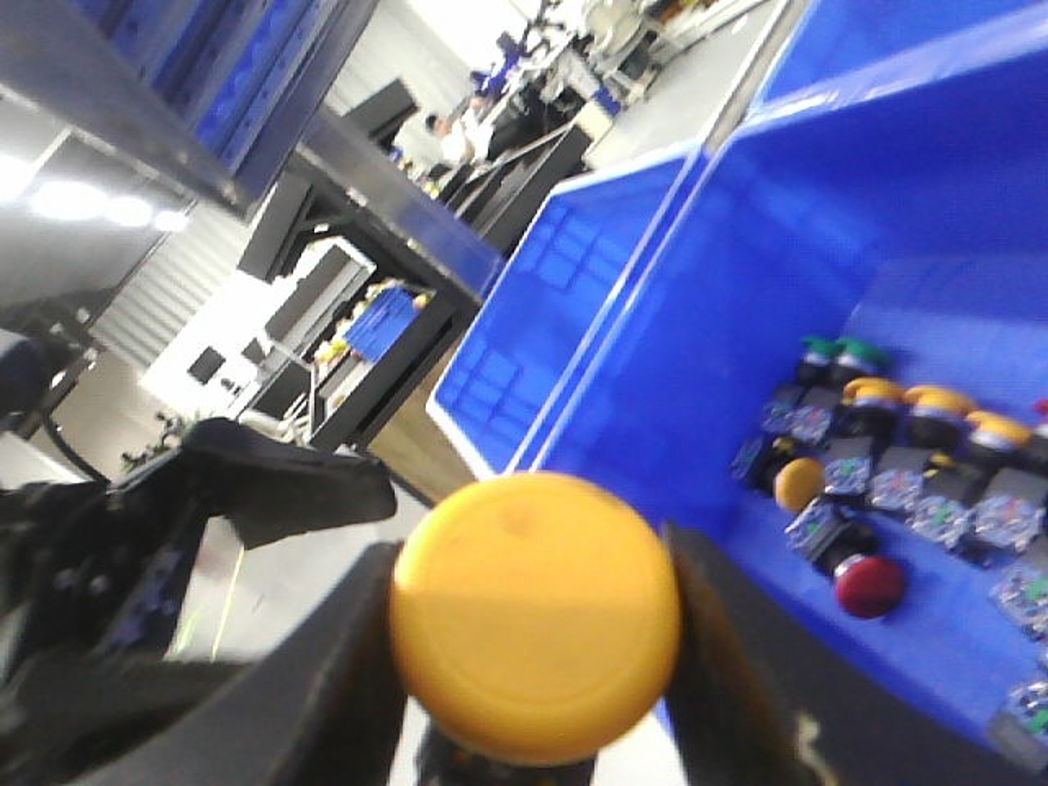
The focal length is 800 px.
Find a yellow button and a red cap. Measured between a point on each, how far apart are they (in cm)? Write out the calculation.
Yellow button: pixel (536, 606), depth ~ 10.1 cm
Red cap: pixel (868, 582), depth ~ 44.9 cm
Offset in the image plane ~ 20.9 cm
Depth offset = 44.9 - 10.1 = 34.8 cm
Total distance = sqrt(offset in the image plane**2 + depth offset**2) = sqrt(20.9**2 + 34.8**2) = 40.6 cm
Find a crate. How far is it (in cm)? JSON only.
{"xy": [562, 287], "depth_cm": 103.5}
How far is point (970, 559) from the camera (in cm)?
42.2
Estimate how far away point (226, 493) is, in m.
0.299
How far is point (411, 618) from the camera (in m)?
0.100
